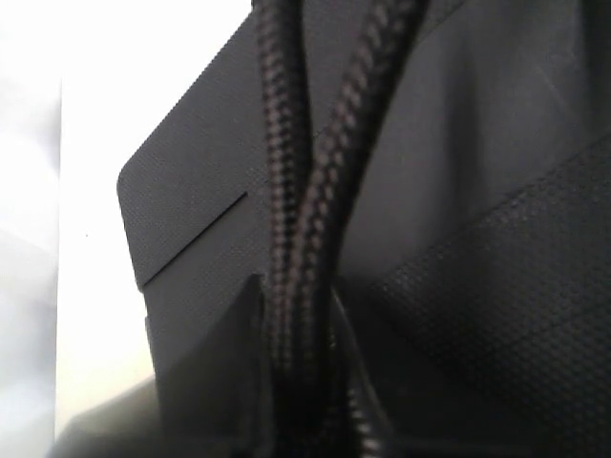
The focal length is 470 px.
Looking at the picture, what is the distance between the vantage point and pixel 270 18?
3.16 inches

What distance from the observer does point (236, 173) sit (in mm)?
141

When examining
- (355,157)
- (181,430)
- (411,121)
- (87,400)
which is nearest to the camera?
(181,430)

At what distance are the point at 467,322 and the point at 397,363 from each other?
1.03 inches

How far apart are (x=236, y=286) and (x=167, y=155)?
0.192ft

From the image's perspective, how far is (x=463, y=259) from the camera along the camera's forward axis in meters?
0.10

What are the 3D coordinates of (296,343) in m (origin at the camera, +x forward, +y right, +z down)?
(0.082, -0.001, 0.024)

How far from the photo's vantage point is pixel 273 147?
84mm

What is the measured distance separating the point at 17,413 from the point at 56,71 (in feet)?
0.97

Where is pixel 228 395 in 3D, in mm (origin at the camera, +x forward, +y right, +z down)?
(64, -10, 26)

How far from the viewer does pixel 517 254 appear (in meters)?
0.09

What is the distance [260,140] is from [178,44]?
0.20 m

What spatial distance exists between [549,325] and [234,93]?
0.10 m

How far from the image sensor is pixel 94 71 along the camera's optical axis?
0.39 meters

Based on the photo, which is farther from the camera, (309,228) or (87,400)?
(87,400)

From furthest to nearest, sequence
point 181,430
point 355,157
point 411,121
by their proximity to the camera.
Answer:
point 411,121, point 355,157, point 181,430

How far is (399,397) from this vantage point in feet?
0.21

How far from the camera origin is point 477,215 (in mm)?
95

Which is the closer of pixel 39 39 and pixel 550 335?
pixel 550 335

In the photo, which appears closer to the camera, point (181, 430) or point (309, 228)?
point (181, 430)

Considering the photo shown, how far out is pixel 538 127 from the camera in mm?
88

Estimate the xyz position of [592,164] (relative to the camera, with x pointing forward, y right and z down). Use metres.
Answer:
(0.082, 0.050, -0.007)
